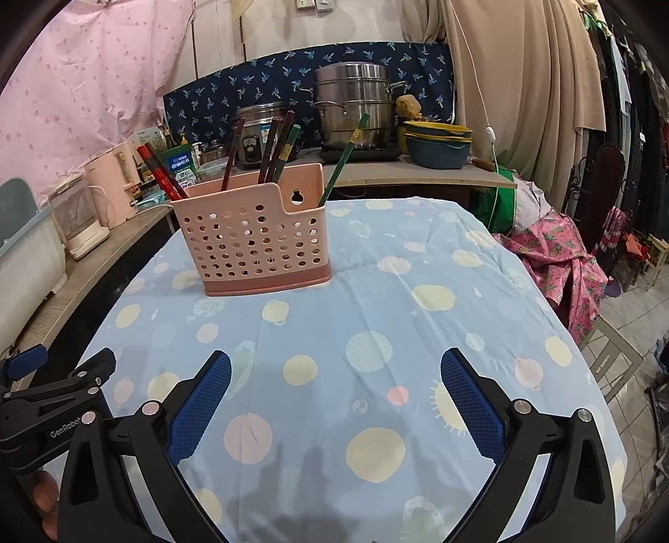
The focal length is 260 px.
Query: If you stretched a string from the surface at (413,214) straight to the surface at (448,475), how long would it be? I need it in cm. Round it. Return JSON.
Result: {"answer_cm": 47}
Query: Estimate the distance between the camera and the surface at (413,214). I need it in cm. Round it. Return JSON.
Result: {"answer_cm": 50}
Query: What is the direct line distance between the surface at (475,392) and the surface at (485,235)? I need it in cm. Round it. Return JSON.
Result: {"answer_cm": 42}
